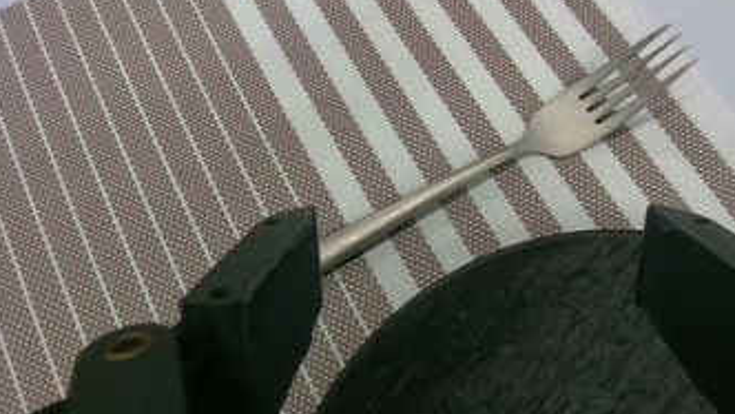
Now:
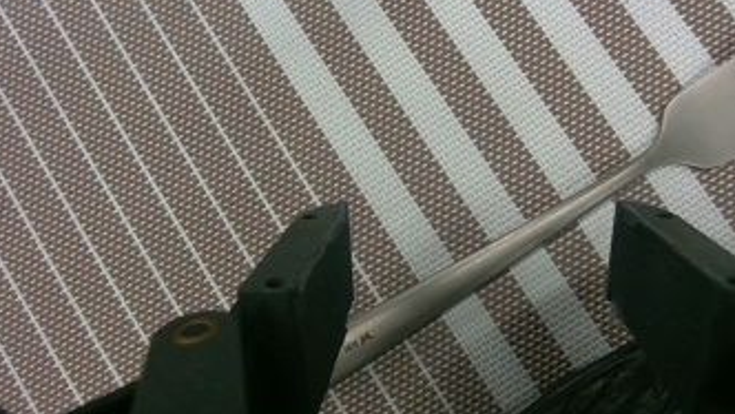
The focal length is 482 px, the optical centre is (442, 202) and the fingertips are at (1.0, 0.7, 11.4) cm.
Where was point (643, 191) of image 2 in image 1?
[515, 171]
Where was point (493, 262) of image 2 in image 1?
[402, 213]
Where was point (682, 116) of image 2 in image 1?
[543, 122]
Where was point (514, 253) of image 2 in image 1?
[418, 208]
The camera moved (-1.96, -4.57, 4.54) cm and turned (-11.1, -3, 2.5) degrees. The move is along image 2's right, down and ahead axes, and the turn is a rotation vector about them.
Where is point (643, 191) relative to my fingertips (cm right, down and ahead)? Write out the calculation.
Match in image 1: (515, 171)
Lens distortion: small
Corrected for the turn = (515, 171) rotated by (11.1, 3, -2.5) degrees = (540, 70)
Disparity in y = 70 − 191 = -121 px
Pixels from centre = 70 − 202 = -132 px
Depth = (focal length × move down − pixels from centre × move ahead) / disparity = (482 × (-4.57) − (-132) × 4.54) / (-121) = (-2202.74 − (-599.28)) / (-121) = -1603.46 / (-121) = 13.3 cm
Right of the camera = (x − centre x) × depth / focal length = (643 − 442) × 13.3 / 482 = 5.5 cm
Down from the camera = (y − centre y) × depth / focal length = (191 − 202) × 13.3 / 482 = -0.3 cm
Offset = (right, down, depth) − fingertips = (5.5, -0.3, 13.3) − (1.0, 0.7, 11.4) = (4.5, -1.0, 1.9) cm
If I closed now, would that point be between the fingertips? no
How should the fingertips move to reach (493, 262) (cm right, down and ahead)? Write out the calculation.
Match in image 1: (402, 213)
Lens distortion: small
Corrected for the turn = (402, 213) rotated by (11.1, 3, -2.5) degrees = (425, 120)
Disparity in y = 120 − 262 = -142 px
Pixels from centre = 120 − 202 = -82 px
Depth = (focal length × move down − pixels from centre × move ahead) / disparity = (482 × (-4.57) − (-82) × 4.54) / (-142) = (-2202.74 − (-372.28)) / (-142) = -1830.46 / (-142) = 12.9 cm
Right of the camera = (x − centre x) × depth / focal length = (493 − 442) × 12.9 / 482 = 1.4 cm
Down from the camera = (y − centre y) × depth / focal length = (262 − 202) × 12.9 / 482 = 1.6 cm
Offset = (right, down, depth) − fingertips = (1.4, 1.6, 12.9) − (1.0, 0.7, 11.4) = (0.4, 0.9, 1.5) cm
If I closed now, would that point be between the fingertips? maybe
